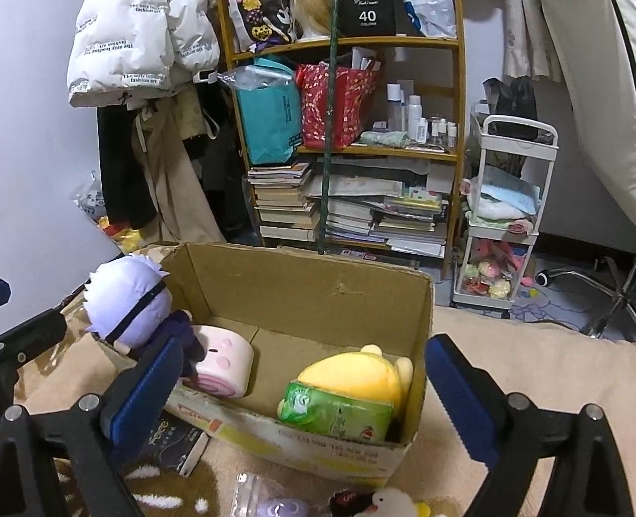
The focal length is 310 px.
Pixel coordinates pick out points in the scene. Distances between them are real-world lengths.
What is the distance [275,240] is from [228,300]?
82.2cm

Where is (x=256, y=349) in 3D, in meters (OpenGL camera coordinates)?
(-0.064, -0.097, -0.312)

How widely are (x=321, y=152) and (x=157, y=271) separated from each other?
749 millimetres

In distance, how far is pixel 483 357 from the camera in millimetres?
281

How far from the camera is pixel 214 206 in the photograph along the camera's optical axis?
1.124 meters

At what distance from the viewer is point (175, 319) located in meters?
0.224

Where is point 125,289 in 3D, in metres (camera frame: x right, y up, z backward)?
(-0.137, -0.023, -0.189)

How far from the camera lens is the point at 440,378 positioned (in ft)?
0.304

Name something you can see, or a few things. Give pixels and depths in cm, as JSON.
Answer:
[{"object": "green pack", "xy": [336, 411], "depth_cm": 18.5}, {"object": "yellow plush", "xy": [353, 369], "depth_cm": 22.0}]

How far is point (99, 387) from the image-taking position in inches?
10.30

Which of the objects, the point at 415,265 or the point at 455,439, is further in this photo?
the point at 415,265

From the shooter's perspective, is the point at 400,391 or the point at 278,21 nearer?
the point at 400,391

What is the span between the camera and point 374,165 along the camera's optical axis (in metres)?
0.915

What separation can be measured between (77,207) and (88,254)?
0.208m

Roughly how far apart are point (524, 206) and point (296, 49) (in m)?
0.751

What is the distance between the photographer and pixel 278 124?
0.826m

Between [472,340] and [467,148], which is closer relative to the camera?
[472,340]

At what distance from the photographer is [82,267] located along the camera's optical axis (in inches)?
39.29
